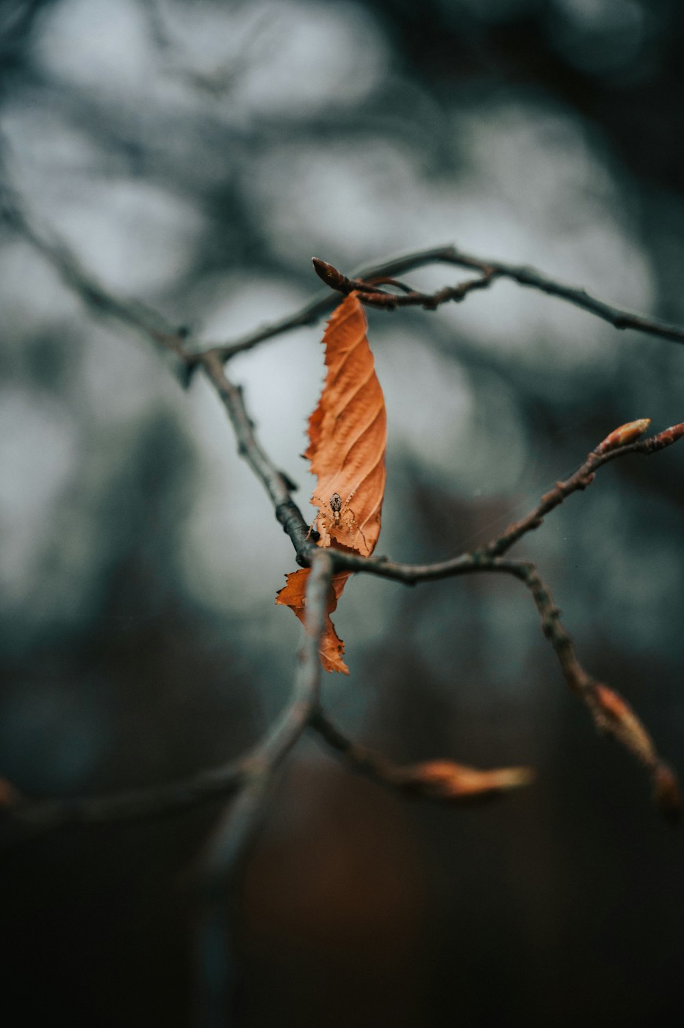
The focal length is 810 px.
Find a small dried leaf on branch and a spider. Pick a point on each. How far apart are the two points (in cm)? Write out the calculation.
Small dried leaf on branch: at (344, 461), depth ~ 14.9 cm
Spider: at (336, 519), depth ~ 14.0 cm
Difference across the image ~ 1.1 cm
Depth difference = 14.9 - 14.0 = 0.9 cm
Total distance = sqrt(difference across the image**2 + depth difference**2) = sqrt(1.1**2 + 0.9**2) = 1.4 cm
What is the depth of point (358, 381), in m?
0.151
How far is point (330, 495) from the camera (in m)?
0.144
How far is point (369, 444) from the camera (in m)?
0.150
